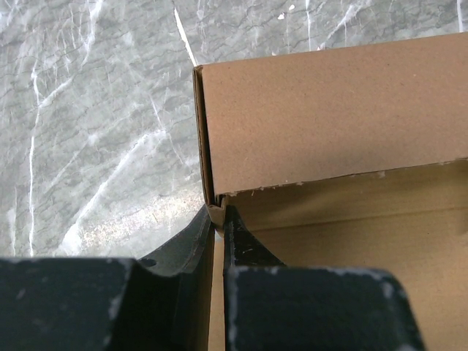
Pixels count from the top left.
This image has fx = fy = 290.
Operator: How should I move, left or right, to get my gripper in line with the plain brown cardboard box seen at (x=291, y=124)?
Robot: Right.
